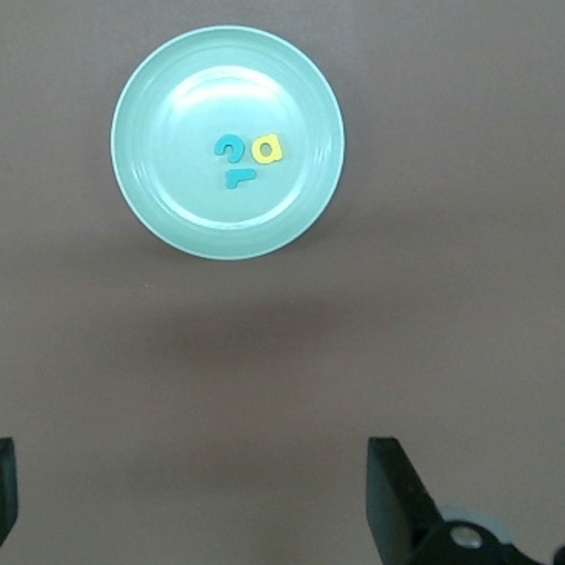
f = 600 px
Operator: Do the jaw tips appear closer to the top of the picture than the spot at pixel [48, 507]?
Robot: Yes.
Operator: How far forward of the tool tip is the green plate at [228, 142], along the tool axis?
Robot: 368 mm.
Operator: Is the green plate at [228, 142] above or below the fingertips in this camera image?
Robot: Above.
